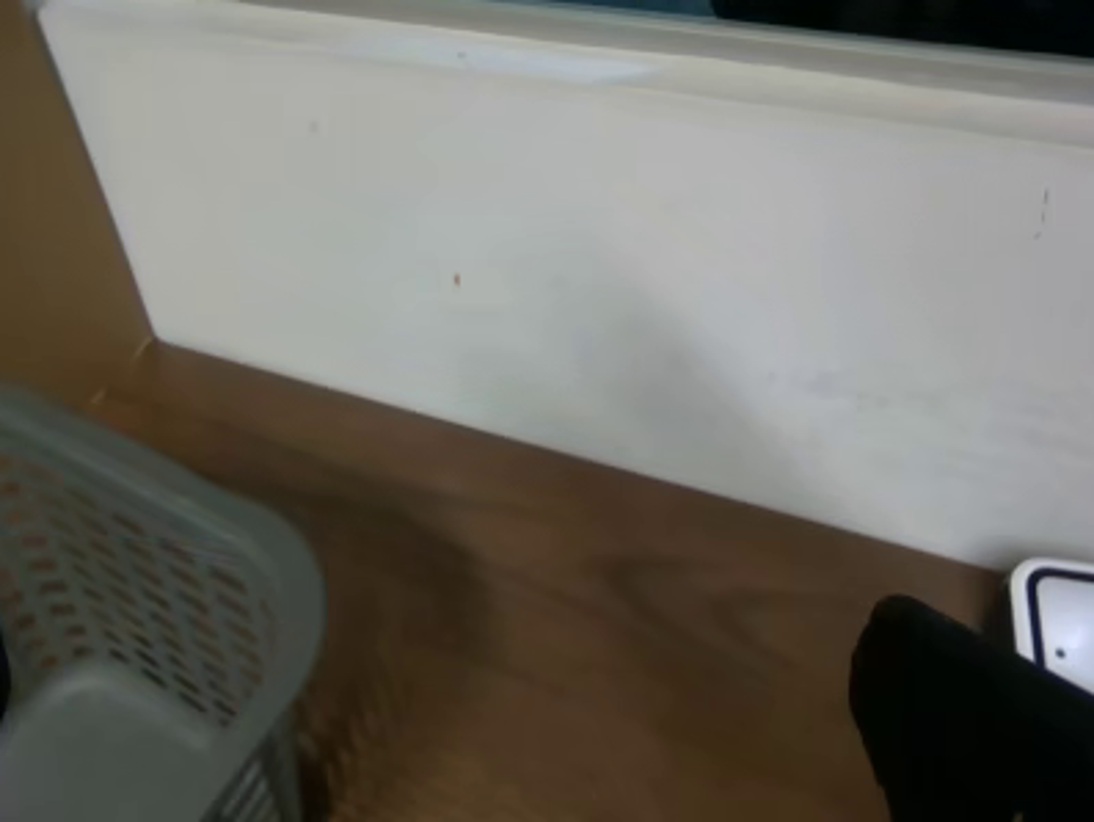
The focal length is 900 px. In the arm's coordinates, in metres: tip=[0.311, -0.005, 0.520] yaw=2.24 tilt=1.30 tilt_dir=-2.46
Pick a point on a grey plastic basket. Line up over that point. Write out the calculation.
Grey plastic basket: at (150, 577)
Where the gripper would land: below the image
Offset right in the image ≈ -0.168 m
Offset up in the image ≈ 0.234 m
Image right, in the arm's axes = (cos(yaw), sin(yaw)) = (cos(2.24), sin(2.24)) = (-0.620, 0.784)
Image up, in the arm's axes = (-sin(yaw), cos(yaw)) = (-0.784, -0.620)
Move = offset right × image right + offset up × image up = -0.168 × (-0.620, 0.784) + 0.234 × (-0.784, -0.620) = (-0.079, -0.277) m
Target = tip + move = (0.311, -0.005) + (-0.079, -0.277) = (0.232, -0.282) m
Length of the move = √((-0.079)² + (-0.277)²) = 0.288 m
Lined up to begin with (within 0.02 m)? 0.288 ≥ 0.02, so no
